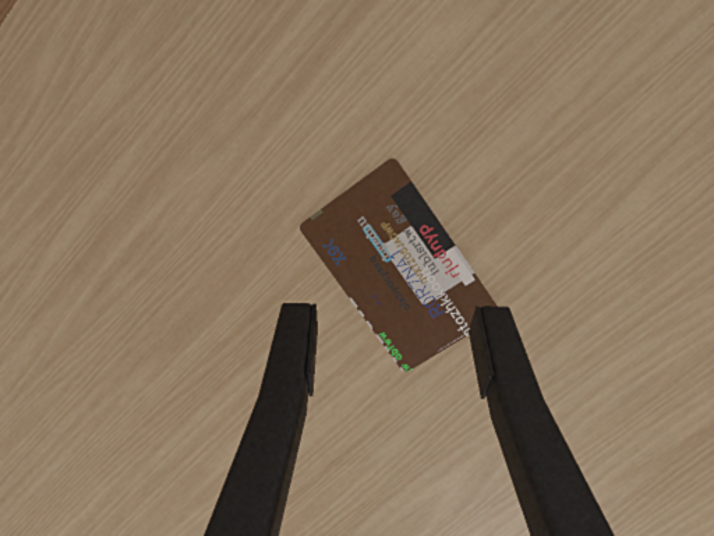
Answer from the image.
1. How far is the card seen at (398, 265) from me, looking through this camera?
0.223 metres
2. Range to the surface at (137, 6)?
0.215 metres
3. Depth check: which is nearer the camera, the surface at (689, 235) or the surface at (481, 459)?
The surface at (689, 235)
